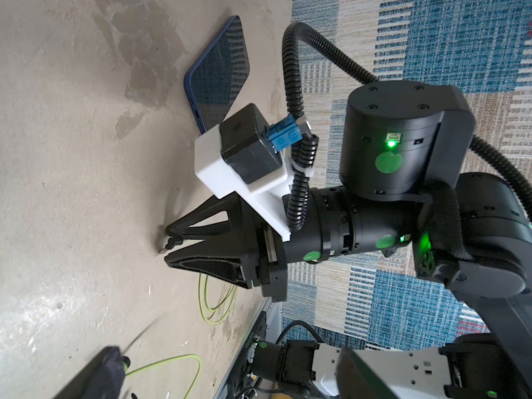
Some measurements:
Is the blue-edged phone still farther away than 520 mm along the line the tool tip is pointing? (Y/N)
Answer: N
What left/right and up/down correction puts the blue-edged phone dead ahead of the jaws?
Answer: 20 mm left; 78 mm up
